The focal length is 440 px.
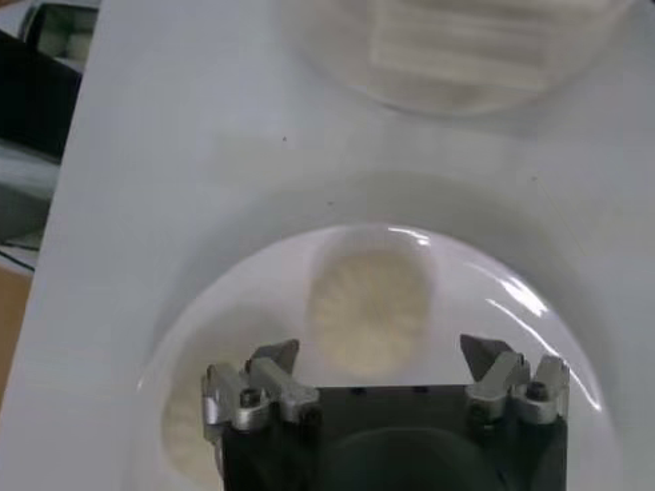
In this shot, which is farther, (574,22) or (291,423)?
(574,22)

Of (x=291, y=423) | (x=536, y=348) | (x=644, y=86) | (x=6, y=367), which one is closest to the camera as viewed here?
(x=291, y=423)

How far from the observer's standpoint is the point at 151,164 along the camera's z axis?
340mm

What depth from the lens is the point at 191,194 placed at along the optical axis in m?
0.33

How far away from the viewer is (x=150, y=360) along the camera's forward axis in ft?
1.04

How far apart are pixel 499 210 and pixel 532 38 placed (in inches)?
5.44

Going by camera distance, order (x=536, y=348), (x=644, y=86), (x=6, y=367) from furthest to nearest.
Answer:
(x=6, y=367) > (x=644, y=86) > (x=536, y=348)

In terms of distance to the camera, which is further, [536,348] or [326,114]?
[326,114]

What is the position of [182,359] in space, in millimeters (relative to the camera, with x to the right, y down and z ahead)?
(-93, 74, 291)

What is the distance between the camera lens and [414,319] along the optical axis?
29.9 centimetres

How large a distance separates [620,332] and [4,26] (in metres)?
1.21

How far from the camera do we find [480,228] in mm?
314

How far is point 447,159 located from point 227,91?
0.574ft

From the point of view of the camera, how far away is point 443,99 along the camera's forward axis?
32.4 cm

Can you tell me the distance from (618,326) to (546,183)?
0.381ft

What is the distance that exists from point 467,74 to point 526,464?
0.933 ft

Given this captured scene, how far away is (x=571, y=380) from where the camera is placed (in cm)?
27.5

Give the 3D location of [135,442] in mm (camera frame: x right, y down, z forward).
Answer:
(-124, 128, 294)

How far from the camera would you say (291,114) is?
338mm

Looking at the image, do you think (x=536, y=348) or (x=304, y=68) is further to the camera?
(x=304, y=68)

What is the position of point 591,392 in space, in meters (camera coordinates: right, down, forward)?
(0.174, 0.097, 0.271)

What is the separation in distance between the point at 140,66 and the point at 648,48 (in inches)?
15.72

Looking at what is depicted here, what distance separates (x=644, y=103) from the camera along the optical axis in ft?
1.05
